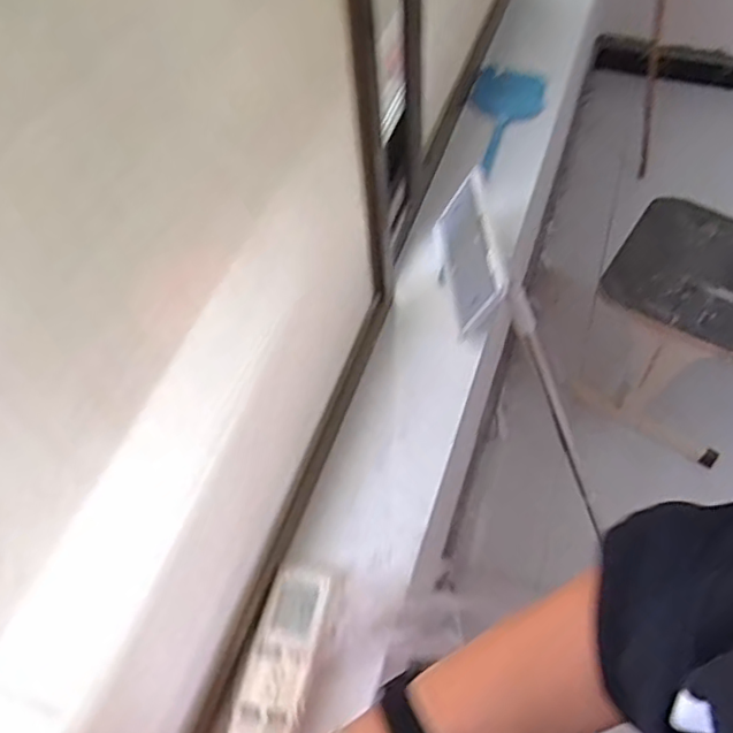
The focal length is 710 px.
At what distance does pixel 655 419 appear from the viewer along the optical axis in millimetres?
1567

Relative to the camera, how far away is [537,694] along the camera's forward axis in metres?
0.356

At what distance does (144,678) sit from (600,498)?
76.5 cm

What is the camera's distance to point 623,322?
1404mm

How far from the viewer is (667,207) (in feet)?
4.674

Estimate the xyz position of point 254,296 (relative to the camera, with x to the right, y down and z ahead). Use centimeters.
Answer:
(-13.8, -8.6, 89.5)

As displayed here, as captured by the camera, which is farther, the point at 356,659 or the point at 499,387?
the point at 499,387

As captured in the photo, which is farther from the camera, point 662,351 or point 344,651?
point 662,351

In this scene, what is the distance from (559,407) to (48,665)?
0.667 m

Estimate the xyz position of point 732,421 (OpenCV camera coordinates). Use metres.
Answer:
(0.804, 0.121, 1.513)

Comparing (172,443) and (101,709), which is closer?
(101,709)

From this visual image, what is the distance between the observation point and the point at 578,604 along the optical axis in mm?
360

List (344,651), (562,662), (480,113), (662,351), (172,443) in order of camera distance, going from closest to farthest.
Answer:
(562,662) → (344,651) → (172,443) → (480,113) → (662,351)

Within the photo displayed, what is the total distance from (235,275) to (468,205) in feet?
1.121

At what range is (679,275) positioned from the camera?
56.03 inches

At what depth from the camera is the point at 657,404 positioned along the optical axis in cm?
154.3

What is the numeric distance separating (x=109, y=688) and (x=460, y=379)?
0.434m

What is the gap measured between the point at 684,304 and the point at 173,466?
3.547ft

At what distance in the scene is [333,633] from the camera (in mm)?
581

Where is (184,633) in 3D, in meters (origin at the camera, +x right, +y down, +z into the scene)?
(-0.144, 0.212, 0.564)

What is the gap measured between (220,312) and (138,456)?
0.758ft

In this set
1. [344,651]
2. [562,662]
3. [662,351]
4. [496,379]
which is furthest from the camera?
[496,379]

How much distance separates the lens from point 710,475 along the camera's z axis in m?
1.525
